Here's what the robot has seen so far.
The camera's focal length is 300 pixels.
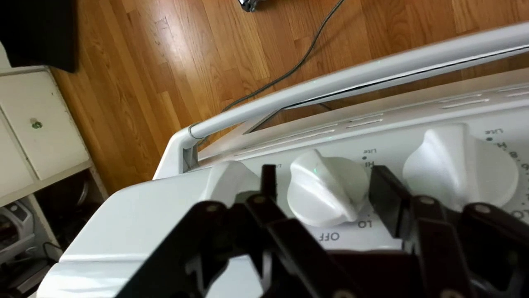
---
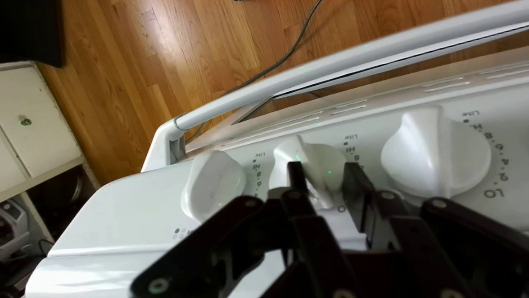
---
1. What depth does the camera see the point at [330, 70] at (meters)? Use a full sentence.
The point at [330, 70] is at a depth of 0.254 m.
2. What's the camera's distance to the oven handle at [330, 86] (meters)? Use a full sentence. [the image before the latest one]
The camera is separated from the oven handle at [330, 86] by 0.259 m.
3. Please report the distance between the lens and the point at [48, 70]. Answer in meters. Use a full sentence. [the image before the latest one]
The distance from the camera to the point at [48, 70] is 1.513 m.
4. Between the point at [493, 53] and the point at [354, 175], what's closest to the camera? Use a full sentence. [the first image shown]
Of the point at [493, 53] and the point at [354, 175], the lower depth value goes to the point at [354, 175].
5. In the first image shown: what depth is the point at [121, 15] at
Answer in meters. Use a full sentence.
The range from the camera to the point at [121, 15] is 1.268 m.
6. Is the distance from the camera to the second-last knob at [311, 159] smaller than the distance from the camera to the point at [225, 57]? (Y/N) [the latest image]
Y
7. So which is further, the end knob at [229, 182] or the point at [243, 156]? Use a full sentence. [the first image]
From the camera's viewpoint, the farther of the end knob at [229, 182] and the point at [243, 156] is the point at [243, 156].
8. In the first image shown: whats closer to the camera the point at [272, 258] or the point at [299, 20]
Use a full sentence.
In the depth comparison of the point at [272, 258] and the point at [299, 20], the closer one is the point at [272, 258].
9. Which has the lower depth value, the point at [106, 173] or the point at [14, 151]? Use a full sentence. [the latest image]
Checking the point at [106, 173] against the point at [14, 151], the one with less depth is the point at [14, 151].
